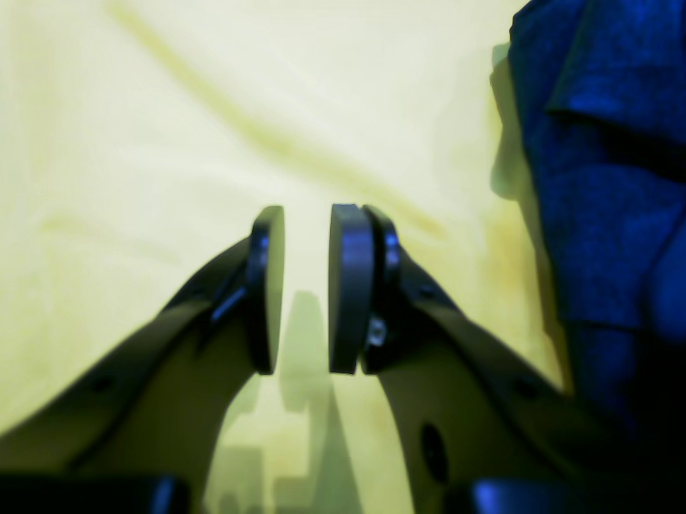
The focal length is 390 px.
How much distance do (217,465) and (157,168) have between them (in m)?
0.13

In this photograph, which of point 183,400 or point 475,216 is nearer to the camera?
point 183,400

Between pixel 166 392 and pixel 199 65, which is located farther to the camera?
pixel 199 65

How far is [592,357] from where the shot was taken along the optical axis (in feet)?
0.51

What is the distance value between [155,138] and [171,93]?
25mm

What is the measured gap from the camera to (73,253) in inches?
6.54

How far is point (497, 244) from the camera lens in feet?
0.58

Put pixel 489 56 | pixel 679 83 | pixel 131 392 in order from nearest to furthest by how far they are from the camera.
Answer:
pixel 131 392 < pixel 679 83 < pixel 489 56

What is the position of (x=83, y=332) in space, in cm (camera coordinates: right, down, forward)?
(-11.1, 3.2, 16.0)

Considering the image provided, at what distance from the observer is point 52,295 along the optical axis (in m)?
0.16

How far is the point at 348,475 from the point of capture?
15.4 centimetres

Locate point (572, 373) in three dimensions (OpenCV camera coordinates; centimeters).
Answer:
(9.5, 4.9, 16.5)

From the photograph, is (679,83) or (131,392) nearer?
(131,392)

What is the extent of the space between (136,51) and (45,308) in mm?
129

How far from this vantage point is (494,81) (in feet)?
0.64

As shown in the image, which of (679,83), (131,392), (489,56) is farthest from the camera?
(489,56)

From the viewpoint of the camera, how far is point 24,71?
0.18 meters

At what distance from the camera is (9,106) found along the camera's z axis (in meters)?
0.18

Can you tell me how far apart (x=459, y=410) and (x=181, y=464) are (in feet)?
0.17

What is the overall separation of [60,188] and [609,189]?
23.3cm

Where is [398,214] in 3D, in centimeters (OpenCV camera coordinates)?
(2.5, -1.9, 17.8)

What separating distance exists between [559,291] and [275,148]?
0.451 ft

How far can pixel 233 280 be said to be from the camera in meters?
0.09
